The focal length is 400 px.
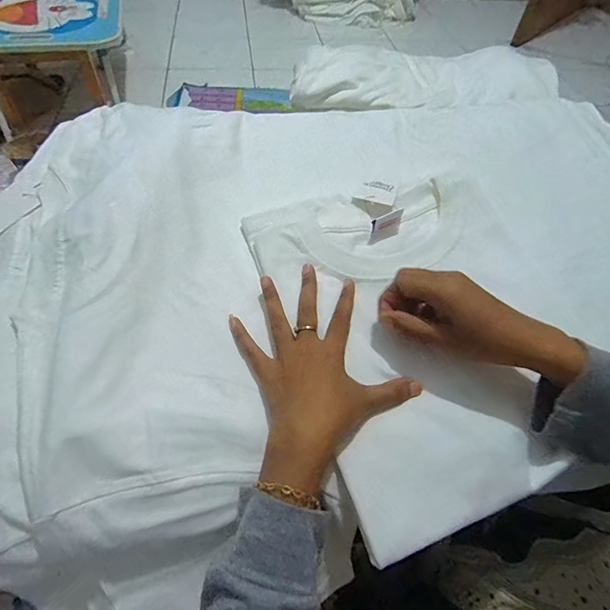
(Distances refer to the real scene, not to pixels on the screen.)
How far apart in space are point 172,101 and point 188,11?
3.053 feet

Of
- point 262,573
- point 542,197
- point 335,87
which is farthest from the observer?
point 335,87

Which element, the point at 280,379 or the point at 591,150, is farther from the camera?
the point at 591,150

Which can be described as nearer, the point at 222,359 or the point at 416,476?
the point at 416,476

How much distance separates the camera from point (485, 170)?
479mm

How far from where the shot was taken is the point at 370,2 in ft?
5.808

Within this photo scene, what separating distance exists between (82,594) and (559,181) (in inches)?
25.17

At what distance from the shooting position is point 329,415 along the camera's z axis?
0.295 m

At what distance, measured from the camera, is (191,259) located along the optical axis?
1.280ft

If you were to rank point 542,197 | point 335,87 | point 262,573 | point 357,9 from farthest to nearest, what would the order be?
point 357,9 → point 335,87 → point 542,197 → point 262,573

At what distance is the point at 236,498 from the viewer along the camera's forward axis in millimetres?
306

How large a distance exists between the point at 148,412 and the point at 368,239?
26.4 cm

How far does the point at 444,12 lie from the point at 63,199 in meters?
2.156

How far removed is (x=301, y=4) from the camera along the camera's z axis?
179.9 centimetres

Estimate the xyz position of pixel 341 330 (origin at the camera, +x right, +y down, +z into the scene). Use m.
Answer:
(0.033, 0.023, 0.363)

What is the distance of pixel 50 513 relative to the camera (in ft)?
0.932

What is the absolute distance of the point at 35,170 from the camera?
421mm

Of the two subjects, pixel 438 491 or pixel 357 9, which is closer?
pixel 438 491

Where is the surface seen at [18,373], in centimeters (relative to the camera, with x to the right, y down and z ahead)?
(-23.5, 5.7, 32.6)

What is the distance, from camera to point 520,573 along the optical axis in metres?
0.422

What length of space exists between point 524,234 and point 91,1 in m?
1.285

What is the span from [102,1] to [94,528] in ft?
4.355

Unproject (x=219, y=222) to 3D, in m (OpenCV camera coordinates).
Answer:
(-0.090, -0.086, 0.413)
